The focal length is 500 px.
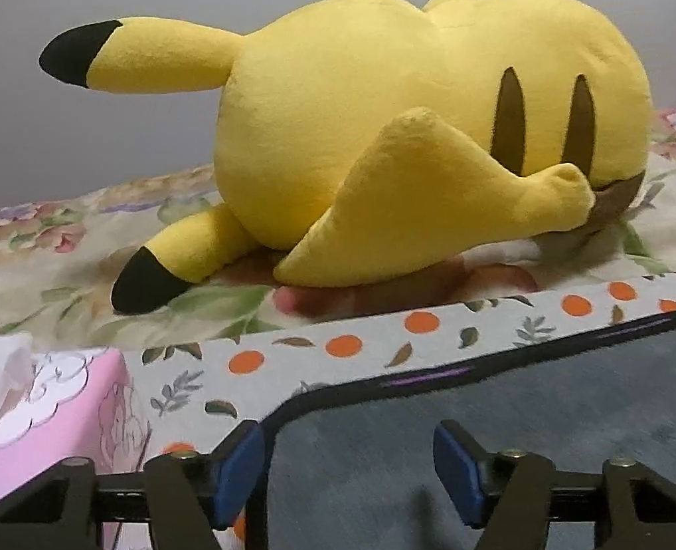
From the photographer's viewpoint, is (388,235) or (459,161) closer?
(459,161)

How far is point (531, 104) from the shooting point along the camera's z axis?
1.124 feet

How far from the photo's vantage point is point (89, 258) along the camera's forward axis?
497 mm

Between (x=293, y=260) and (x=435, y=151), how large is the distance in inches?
5.30

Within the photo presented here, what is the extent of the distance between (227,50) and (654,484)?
14.76 inches

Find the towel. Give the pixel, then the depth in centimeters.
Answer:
(581, 408), 20.2 centimeters

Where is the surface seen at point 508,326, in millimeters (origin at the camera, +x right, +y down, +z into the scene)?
(101, 30, 281)

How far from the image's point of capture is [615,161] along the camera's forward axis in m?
0.352

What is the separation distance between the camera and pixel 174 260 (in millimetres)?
398

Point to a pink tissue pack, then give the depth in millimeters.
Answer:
(36, 427), 158 millimeters

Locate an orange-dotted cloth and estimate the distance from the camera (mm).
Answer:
(415, 331), 288 mm

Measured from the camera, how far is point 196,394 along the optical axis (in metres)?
0.259

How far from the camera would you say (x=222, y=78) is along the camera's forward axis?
354 millimetres

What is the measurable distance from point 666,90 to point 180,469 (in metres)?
1.926

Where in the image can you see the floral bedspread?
(16, 267)

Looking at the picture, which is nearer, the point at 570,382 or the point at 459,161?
the point at 570,382

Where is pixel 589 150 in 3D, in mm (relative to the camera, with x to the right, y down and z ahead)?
(196, -101, 346)

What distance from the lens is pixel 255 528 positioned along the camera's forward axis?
6.55 inches

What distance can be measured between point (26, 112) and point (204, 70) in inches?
51.87

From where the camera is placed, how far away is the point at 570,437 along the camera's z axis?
0.188 meters

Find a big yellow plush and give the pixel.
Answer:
(382, 120)
